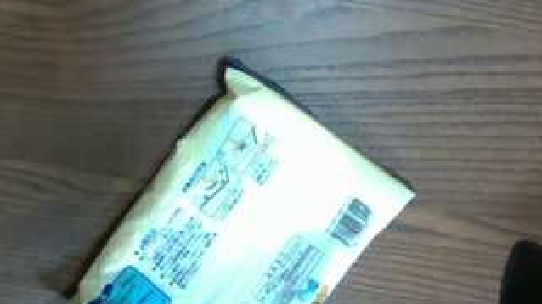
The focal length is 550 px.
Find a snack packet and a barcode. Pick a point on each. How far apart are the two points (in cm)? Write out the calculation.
Snack packet: at (264, 208), depth ≈ 31.8 cm
Barcode: at (350, 225), depth ≈ 30.9 cm
Gap in the image plane ≈ 4.8 cm
Depth gap = 31.8 − 30.9 = 0.9 cm
Distance = √(gap in the image plane² + depth gap²) = √(4.8² + 0.9²) = 4.9 cm
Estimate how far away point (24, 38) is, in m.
0.333
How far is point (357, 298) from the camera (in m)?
0.356
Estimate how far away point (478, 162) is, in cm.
35.3
